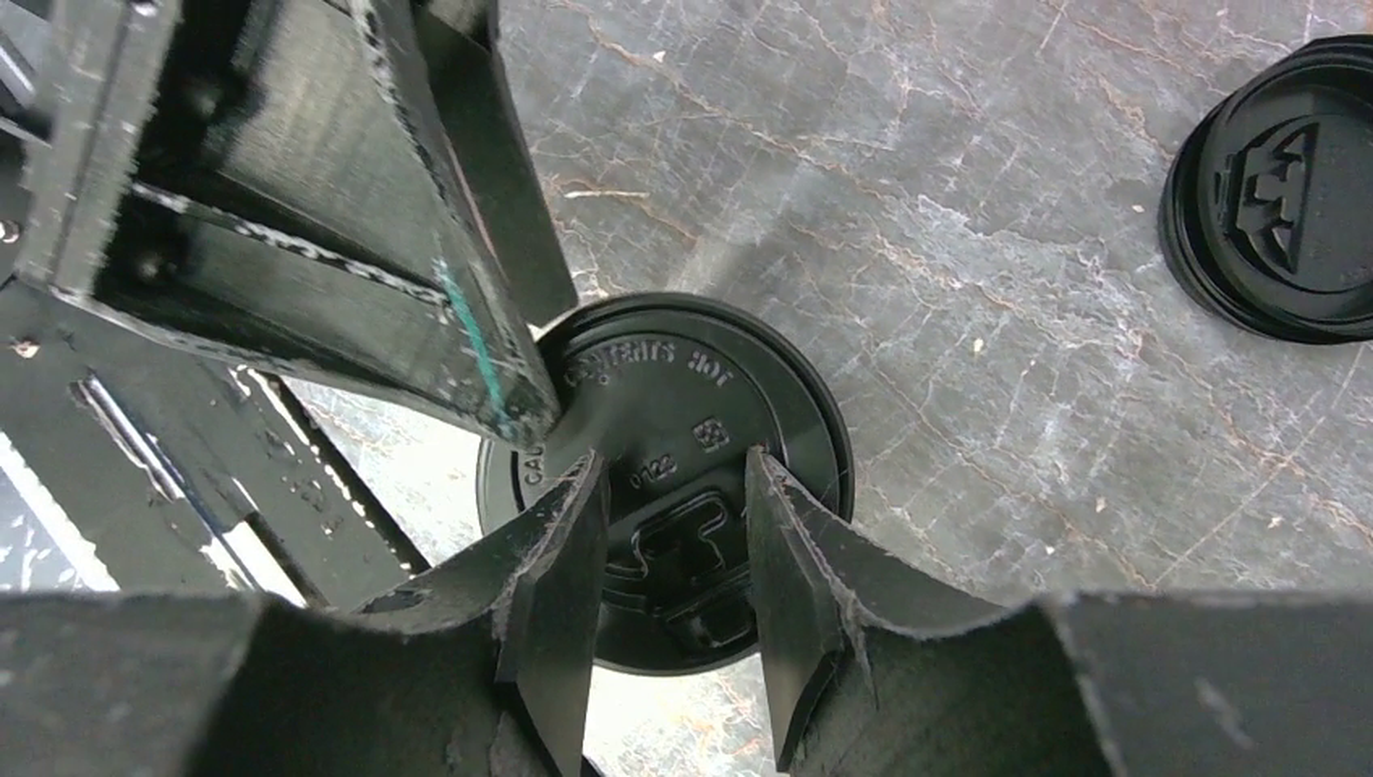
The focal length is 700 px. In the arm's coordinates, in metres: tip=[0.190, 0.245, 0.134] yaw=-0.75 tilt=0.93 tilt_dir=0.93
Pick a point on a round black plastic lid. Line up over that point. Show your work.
Round black plastic lid: pixel (688, 387)
Where the gripper would land: (687, 463)
Error right in the picture: about 0.001 m
Error up in the picture: about 0.018 m
Picture right, in the arm's axes = (cos(yaw), sin(yaw)) = (cos(-0.75), sin(-0.75)) = (0.732, -0.682)
Picture up, in the arm's axes = (-sin(yaw), cos(yaw)) = (0.682, 0.732)
Move = error right * picture right + error up * picture up = 0.001 * (0.732, -0.682) + 0.018 * (0.682, 0.732) = (0.013, 0.012) m
Target = tip + move = (0.190, 0.245) + (0.013, 0.012) = (0.203, 0.257) m
Distance to move = sqrt(0.013^2 + 0.012^2) = 0.018 m
Lined up to begin with (within 0.02 m)? 0.018 < 0.02, so yes
